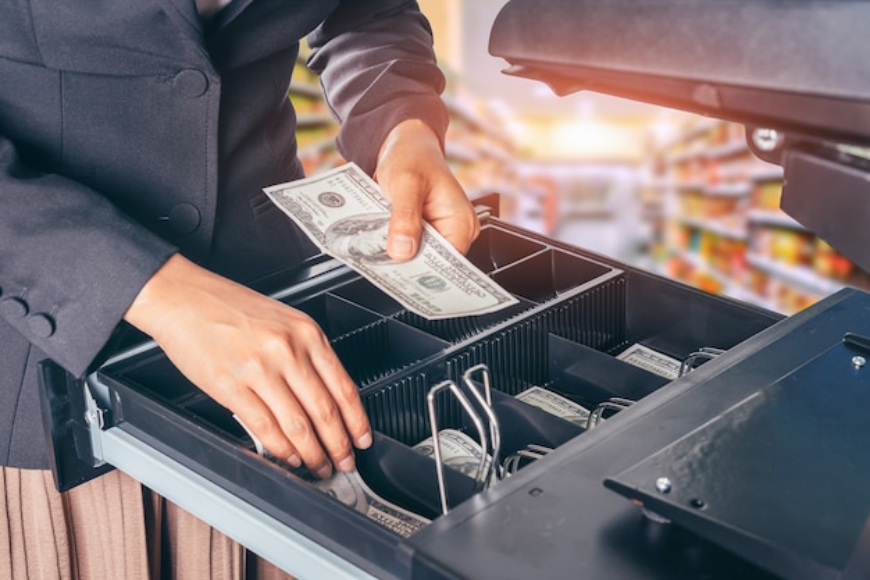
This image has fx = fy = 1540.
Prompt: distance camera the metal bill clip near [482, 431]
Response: 36.2 inches.

